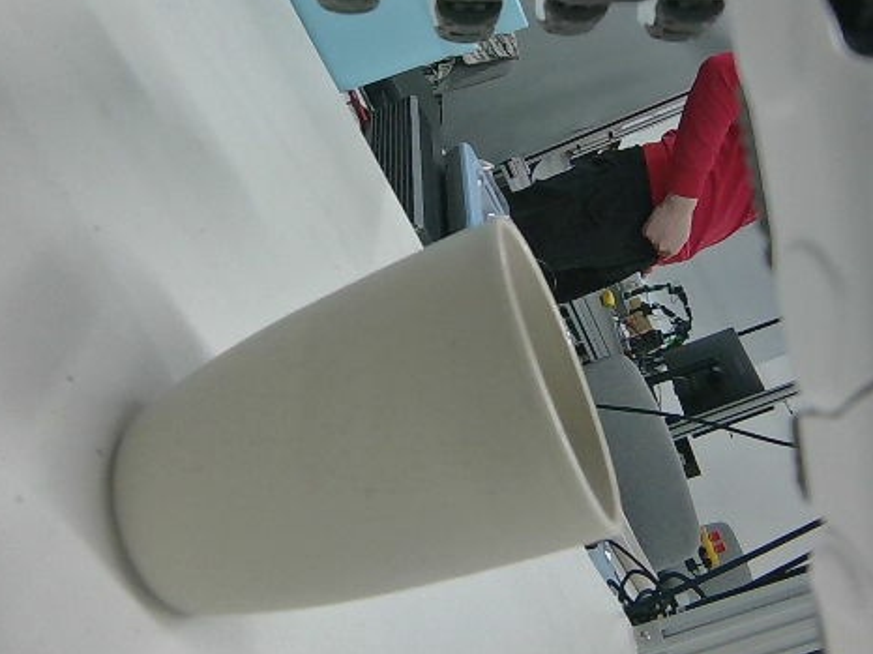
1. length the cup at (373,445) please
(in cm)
Probably 12.1 cm.
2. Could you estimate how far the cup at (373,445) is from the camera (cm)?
It's roughly 16.1 cm from the lens.
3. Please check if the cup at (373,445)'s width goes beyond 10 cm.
No
